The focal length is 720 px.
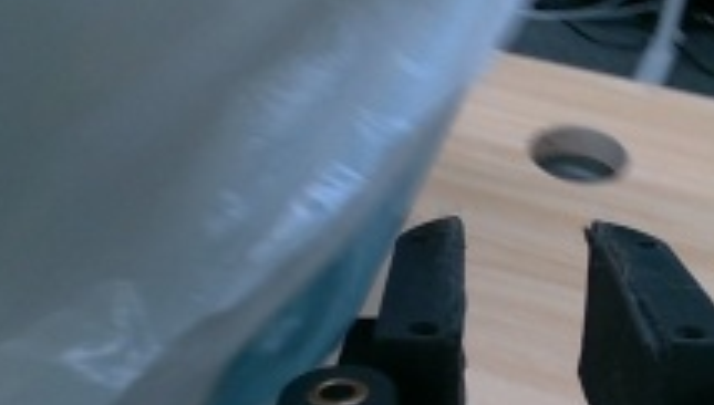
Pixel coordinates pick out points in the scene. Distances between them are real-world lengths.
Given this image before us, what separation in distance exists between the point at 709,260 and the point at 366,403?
26.8 cm

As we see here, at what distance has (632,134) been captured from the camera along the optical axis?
1.197 ft

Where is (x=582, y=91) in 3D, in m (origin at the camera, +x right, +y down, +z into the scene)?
(0.128, -0.063, 0.399)

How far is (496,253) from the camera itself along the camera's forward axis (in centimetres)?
30.0

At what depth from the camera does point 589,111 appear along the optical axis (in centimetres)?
38.3

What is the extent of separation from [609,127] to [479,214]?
4.00 inches

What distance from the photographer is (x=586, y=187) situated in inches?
13.08

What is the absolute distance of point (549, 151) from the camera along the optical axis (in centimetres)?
35.5

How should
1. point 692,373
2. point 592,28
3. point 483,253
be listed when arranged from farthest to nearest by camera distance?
point 592,28 → point 483,253 → point 692,373

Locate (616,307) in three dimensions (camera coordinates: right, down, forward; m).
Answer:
(0.032, 0.013, 0.084)

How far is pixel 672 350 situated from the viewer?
0.07m

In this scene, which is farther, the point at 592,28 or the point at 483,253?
the point at 592,28

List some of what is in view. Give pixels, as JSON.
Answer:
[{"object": "bag", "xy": [61, 111]}]

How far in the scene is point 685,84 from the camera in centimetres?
160.1

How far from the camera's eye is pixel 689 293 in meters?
0.08

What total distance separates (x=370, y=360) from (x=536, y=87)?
1.147 ft

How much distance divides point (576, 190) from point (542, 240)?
0.04 m
